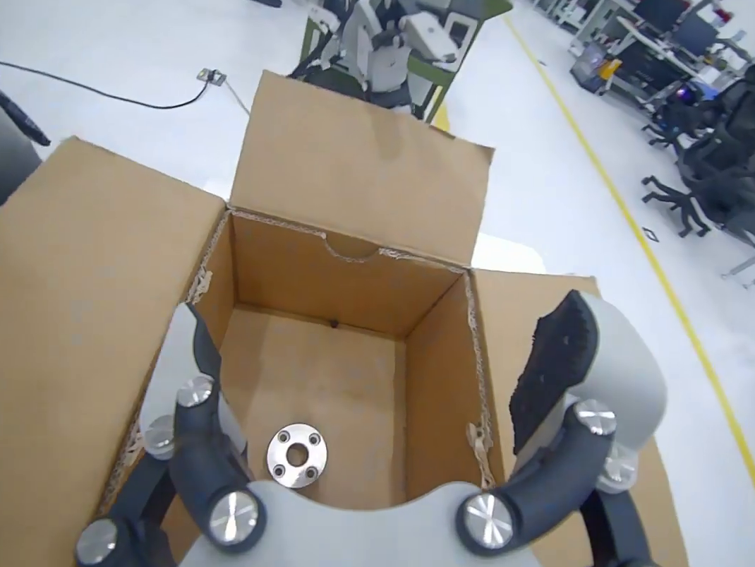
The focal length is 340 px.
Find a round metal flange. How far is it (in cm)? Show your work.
Pixel: (310, 448)
Edge pixels: (267, 455), (327, 455)
Size in pixels = 327 - 267 = 60 px
True size ≈ 5.5 cm
Distance = focal length * true size / size in pixels = 340 * 5.5 / 60 = 31.2 cm
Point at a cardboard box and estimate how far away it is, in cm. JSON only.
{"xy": [341, 303], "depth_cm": 38.1}
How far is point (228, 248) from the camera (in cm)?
29.4
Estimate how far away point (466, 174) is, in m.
0.316
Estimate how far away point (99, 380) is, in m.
0.184
